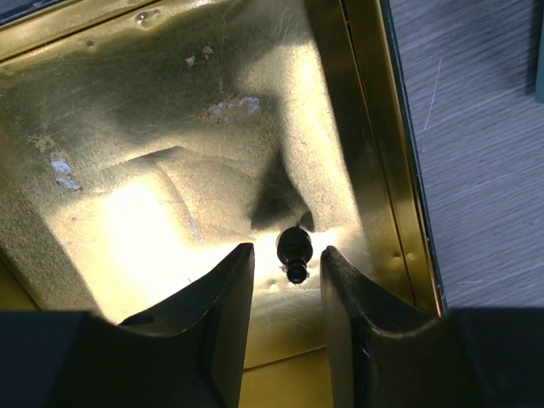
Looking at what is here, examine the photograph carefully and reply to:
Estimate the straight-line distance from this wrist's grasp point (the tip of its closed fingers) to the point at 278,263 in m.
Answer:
0.020

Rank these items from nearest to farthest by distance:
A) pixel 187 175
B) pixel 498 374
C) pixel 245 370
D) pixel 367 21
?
pixel 498 374, pixel 367 21, pixel 187 175, pixel 245 370

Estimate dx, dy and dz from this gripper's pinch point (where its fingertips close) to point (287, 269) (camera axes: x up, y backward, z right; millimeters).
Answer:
(-8, -9, 2)

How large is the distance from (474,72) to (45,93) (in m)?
0.162

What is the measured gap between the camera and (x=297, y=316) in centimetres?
18.0

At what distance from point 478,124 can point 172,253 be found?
142 millimetres

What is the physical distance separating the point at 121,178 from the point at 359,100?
3.91 inches

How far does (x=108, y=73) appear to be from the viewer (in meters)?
0.136

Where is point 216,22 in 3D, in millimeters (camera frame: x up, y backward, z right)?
(63, -129, -19)

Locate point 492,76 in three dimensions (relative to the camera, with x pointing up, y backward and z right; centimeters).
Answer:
(5.0, -13.9, 8.6)

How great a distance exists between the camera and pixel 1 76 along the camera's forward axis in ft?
0.448

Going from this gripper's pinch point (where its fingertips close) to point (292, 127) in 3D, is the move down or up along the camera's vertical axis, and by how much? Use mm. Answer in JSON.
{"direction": "up", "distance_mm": 49}

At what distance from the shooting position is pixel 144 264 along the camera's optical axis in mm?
168

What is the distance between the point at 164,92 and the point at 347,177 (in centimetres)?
7.8

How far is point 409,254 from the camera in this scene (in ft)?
0.540

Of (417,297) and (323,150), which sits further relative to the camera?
(417,297)

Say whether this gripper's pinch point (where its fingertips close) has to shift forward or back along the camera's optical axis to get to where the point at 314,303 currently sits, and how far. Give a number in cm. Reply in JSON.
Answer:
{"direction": "forward", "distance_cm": 2.8}

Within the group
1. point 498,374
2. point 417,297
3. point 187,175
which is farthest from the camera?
point 417,297

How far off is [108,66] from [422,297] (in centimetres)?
16.6

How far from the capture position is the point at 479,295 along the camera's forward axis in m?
0.180

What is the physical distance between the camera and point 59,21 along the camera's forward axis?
0.430ft

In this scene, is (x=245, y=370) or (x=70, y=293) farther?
(x=245, y=370)

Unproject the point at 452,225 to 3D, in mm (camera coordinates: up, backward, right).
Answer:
(-10, -165, 83)

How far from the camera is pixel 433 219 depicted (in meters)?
0.164

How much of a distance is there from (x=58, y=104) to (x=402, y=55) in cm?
13.0

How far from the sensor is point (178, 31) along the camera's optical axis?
13.0 centimetres
